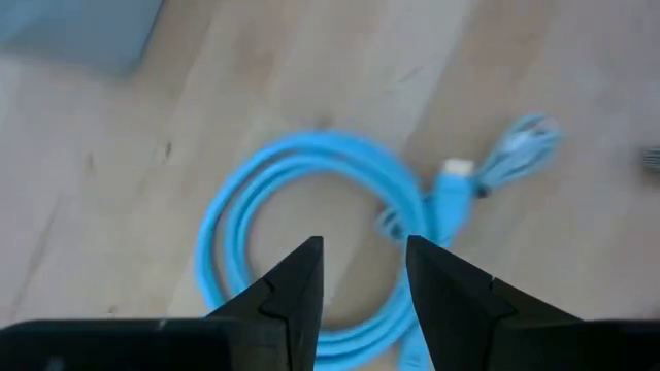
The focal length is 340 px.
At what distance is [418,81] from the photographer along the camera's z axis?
20.4cm

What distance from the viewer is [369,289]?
0.698 ft

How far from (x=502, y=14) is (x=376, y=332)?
20.4 centimetres

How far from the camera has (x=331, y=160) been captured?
18.3 cm

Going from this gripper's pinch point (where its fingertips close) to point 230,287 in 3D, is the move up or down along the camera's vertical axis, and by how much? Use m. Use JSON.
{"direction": "down", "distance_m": 0.043}

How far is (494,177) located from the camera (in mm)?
193

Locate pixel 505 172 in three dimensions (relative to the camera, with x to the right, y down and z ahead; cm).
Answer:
(10.2, -1.0, 19.5)

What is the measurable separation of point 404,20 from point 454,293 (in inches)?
7.16

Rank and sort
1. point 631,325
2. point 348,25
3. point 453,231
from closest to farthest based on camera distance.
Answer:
point 631,325 → point 453,231 → point 348,25

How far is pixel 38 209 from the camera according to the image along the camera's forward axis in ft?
0.708

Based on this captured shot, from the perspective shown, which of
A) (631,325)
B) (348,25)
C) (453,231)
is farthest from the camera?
(348,25)

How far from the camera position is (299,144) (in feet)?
0.600

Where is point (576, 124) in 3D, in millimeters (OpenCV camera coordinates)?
(150, -40, 203)

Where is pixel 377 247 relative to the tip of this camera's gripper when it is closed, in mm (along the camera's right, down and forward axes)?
(18, 18, 101)

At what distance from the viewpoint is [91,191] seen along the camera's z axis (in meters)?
0.214

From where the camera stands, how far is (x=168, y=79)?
0.685 ft

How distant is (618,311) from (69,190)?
1.179ft

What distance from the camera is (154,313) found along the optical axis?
218 mm

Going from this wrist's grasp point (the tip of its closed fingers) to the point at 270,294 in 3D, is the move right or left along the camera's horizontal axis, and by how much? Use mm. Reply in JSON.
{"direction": "left", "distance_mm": 23}

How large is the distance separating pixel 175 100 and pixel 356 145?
0.390 ft

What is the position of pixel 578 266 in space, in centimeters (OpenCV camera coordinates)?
(15.4, 4.9, 20.8)

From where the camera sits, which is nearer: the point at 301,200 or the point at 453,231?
the point at 453,231

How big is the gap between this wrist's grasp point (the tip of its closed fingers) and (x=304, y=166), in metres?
0.091

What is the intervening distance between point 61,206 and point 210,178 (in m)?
0.101

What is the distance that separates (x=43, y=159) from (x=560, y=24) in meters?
0.335

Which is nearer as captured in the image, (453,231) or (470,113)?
(453,231)
